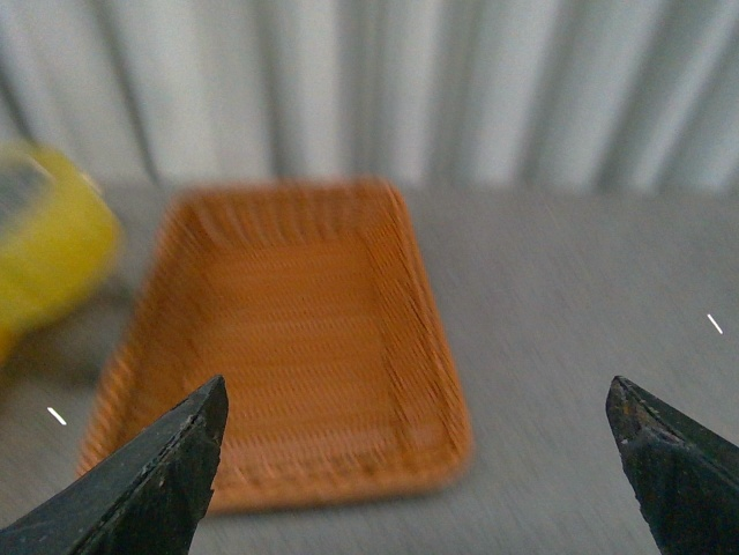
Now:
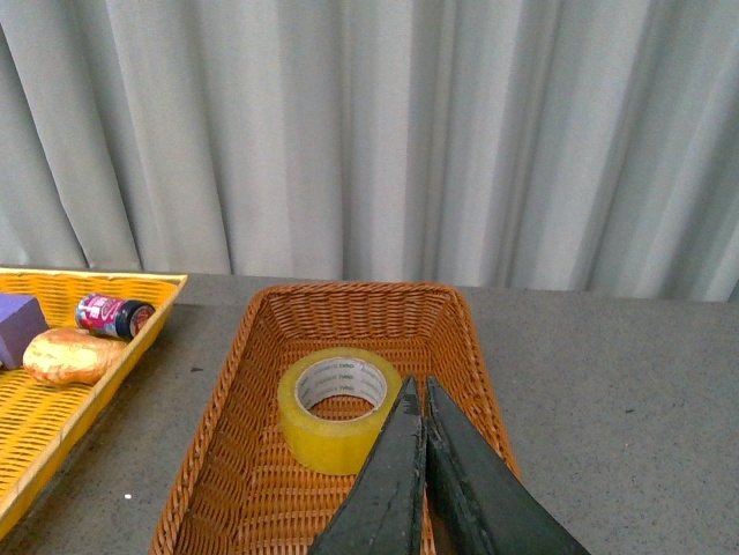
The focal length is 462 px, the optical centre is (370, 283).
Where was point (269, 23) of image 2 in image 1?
out of view
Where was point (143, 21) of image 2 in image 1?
out of view
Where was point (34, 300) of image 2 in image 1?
out of view
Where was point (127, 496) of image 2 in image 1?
hidden
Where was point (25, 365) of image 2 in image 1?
out of view
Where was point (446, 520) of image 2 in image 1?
on the gripper
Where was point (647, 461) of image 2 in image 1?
hidden
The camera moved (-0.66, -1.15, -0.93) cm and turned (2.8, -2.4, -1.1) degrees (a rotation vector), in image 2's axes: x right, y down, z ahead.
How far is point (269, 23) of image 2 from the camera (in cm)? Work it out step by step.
Same point in image 1: out of view, so can't triangulate
Depth ≈ 51.5 cm
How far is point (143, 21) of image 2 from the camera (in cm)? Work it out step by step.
Same point in image 1: out of view, so can't triangulate
Depth ≈ 51.0 cm
